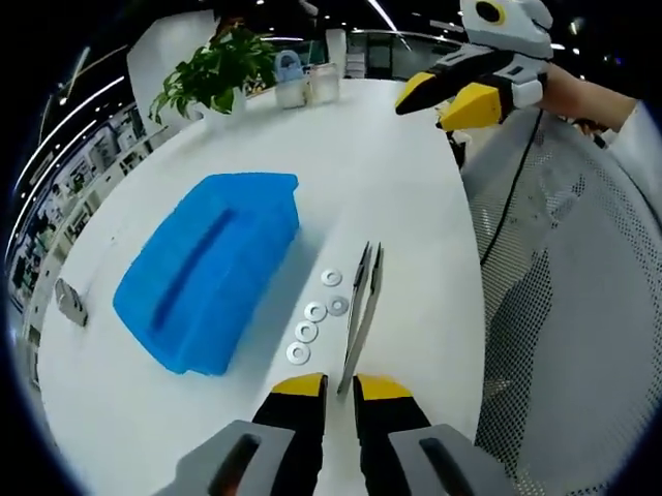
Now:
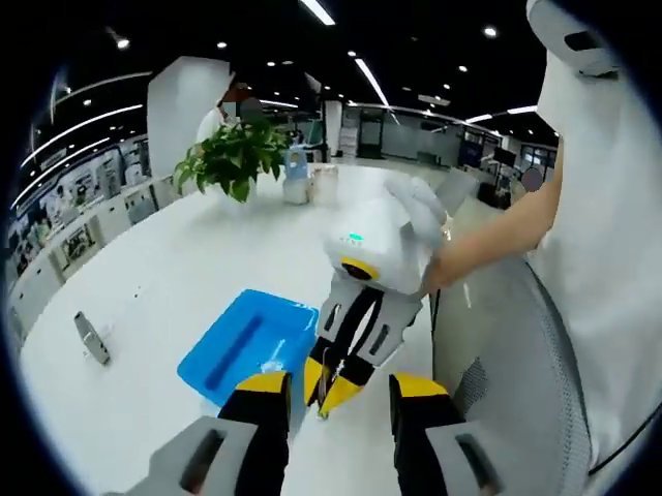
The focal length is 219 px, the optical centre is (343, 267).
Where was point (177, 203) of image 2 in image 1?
[168, 141]
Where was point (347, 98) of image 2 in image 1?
[350, 26]
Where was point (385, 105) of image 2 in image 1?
[393, 31]
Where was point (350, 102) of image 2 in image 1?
[354, 29]
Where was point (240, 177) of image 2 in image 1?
[222, 87]
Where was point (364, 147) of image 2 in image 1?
[374, 70]
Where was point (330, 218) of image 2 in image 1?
[332, 114]
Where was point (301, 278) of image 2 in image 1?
[290, 166]
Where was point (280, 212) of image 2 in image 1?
[275, 117]
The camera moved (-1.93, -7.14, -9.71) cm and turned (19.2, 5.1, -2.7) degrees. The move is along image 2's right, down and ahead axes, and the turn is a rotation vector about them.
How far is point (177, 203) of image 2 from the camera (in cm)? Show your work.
Same point in image 1: (168, 141)
Lens distortion: too large to triangulate
Depth ≈ 81.5 cm
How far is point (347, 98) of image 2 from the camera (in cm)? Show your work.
Same point in image 1: (350, 26)
Lens distortion: too large to triangulate
Depth ≈ 463.6 cm
